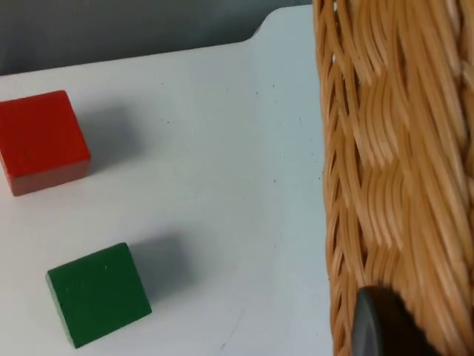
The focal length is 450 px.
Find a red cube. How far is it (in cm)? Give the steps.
Location: (45, 153)
Edge pixels: (28, 97), (53, 185)
Apparent size = √((53 − 28)² + (185 − 97)²) = 91 px
Physical size ≈ 6.5 cm
Depth = focal length × physical size / apparent size = 450 × 6.5 / 91 = 32.1 cm
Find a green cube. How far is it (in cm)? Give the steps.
Location: (98, 291)
Edge pixels: (85, 256), (113, 330)
Apparent size = √((113 − 85)² + (330 − 256)²) = 79 px
Physical size ≈ 4.9 cm
Depth = focal length × physical size / apparent size = 450 × 4.9 / 79 = 27.9 cm
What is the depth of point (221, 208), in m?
0.392
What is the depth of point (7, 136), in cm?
29.1
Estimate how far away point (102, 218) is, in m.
0.349
